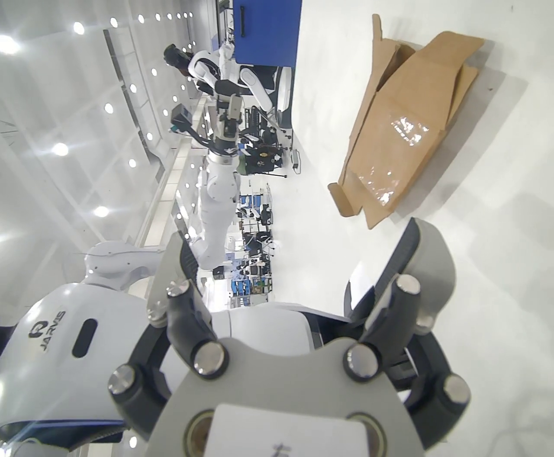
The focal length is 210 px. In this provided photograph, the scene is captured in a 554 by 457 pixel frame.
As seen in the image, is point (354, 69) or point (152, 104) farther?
point (152, 104)

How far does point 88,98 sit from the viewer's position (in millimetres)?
4040

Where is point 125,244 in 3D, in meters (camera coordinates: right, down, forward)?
(-0.441, 0.074, 0.555)

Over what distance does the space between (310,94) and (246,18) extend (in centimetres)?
98.4

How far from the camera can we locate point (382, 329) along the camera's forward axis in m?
0.07

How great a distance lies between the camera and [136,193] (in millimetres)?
5433

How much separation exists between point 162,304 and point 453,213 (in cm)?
21.2

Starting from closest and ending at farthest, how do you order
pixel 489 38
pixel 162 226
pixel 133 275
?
pixel 489 38 → pixel 133 275 → pixel 162 226

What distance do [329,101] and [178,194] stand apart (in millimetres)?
6624

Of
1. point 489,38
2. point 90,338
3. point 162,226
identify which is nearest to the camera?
point 489,38

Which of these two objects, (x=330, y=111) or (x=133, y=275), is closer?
(x=330, y=111)

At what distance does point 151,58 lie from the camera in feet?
18.64

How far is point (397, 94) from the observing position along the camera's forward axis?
17.4cm

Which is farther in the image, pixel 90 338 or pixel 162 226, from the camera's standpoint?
pixel 162 226

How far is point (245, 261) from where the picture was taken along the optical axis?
17.861 ft

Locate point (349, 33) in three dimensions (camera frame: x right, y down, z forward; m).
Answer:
(0.096, -0.276, 0.301)

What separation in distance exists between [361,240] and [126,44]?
24.781 feet

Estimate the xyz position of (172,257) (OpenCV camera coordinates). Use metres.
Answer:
(-0.053, 0.018, 0.096)

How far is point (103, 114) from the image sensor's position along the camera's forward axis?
4407 millimetres

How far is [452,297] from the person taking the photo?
173 mm

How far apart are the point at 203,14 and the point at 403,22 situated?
8.20m

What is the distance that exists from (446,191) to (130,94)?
7328mm

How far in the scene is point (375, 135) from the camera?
201mm
